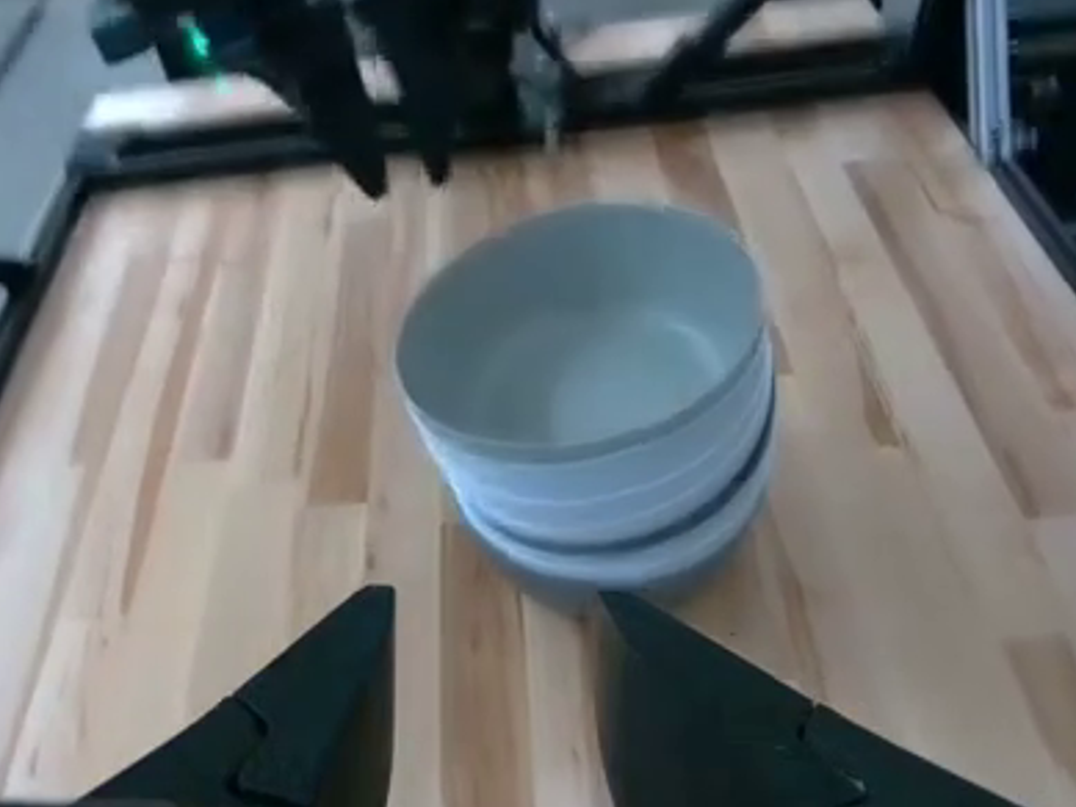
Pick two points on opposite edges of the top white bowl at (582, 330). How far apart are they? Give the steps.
Physical size ≈ 15.4 cm
Edges: (405, 389), (757, 272)
Apparent size = √((757 - 405)² + (389 - 272)²) = 371 px
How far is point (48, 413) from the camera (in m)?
0.62
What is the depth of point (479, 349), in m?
0.43
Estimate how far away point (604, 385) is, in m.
0.42
